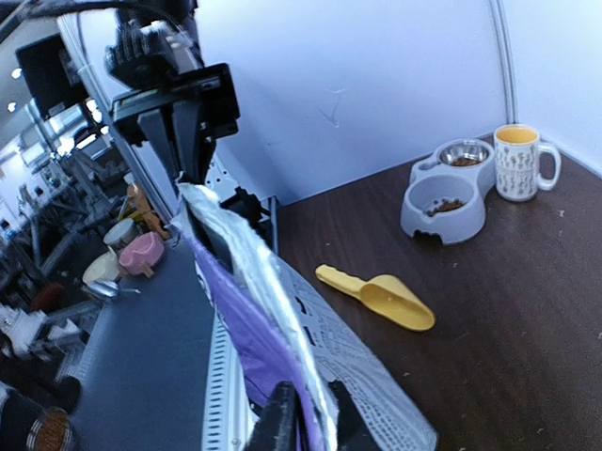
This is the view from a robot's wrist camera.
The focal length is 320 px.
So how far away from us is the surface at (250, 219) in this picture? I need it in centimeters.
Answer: 57.9
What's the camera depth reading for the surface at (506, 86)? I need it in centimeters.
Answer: 71.3
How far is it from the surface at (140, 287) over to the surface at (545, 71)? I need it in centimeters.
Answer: 112.6
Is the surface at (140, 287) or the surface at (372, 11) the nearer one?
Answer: surface at (372, 11)
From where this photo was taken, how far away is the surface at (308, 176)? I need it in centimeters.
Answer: 81.3
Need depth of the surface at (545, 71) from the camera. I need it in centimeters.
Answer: 55.7
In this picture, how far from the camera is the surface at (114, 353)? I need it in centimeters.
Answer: 54.3
